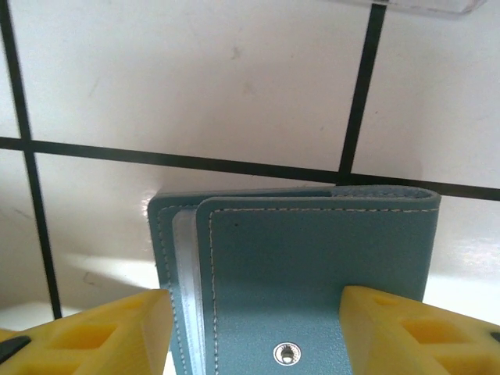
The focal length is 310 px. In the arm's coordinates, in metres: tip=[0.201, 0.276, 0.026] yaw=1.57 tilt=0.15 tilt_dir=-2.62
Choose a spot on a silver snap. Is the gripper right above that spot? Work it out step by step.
Silver snap: pixel (287, 351)
Spot straight below the gripper: (256, 304)
Gap right in the image ~ 0.010 m
Gap up in the image ~ -0.015 m
Image right, in the arm's axes = (cos(yaw), sin(yaw)) = (cos(1.57), sin(1.57)) = (0.001, 1.000)
Image up, in the arm's axes = (-sin(yaw), cos(yaw)) = (-1.000, 0.001)
Move = gap right * image right + gap up * image up = 0.010 * (0.001, 1.000) + (-0.015) * (-1.000, 0.001) = (0.015, 0.010) m
New position = tip + move = (0.201, 0.276) + (0.015, 0.010) = (0.216, 0.286) m
Length of the move = sqrt(0.015**2 + 0.010**2) = 0.018 m
Lined up (within 0.02 m)? 0.018 < 0.02, so yes
